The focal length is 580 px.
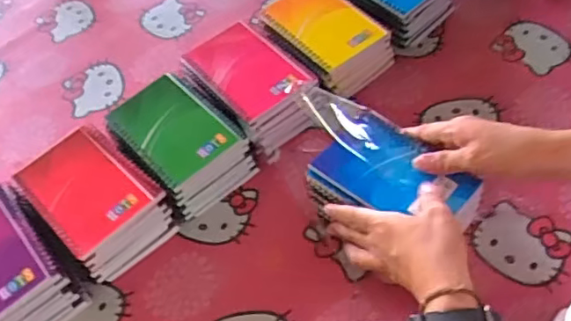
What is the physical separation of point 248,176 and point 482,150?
236 mm

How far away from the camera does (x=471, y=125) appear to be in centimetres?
48.3

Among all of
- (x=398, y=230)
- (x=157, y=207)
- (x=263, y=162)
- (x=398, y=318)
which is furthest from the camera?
(x=263, y=162)

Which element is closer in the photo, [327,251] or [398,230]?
[398,230]

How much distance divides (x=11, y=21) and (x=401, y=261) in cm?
66.1

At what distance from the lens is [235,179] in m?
0.585

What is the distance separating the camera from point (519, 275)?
1.650 ft

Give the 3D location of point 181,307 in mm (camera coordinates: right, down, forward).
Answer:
(-93, 132, 524)

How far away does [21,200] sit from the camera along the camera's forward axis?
0.547 m

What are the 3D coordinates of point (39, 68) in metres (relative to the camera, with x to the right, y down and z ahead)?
(-0.316, -0.119, 0.748)

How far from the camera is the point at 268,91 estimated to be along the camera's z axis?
592 mm

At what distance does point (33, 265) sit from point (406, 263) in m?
0.319

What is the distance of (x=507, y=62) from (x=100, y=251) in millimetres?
472

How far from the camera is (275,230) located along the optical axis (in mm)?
558

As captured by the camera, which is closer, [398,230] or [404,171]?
[398,230]

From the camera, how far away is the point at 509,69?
0.636 m

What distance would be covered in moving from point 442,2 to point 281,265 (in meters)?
0.376

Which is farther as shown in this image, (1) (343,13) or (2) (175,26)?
(2) (175,26)

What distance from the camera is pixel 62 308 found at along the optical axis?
521mm

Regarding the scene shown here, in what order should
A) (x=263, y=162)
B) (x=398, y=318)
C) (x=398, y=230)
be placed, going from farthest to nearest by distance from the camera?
(x=263, y=162), (x=398, y=318), (x=398, y=230)

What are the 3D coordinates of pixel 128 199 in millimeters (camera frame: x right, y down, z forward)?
(-143, 35, 533)

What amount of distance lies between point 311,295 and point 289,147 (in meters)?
0.156

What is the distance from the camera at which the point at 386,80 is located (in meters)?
0.643
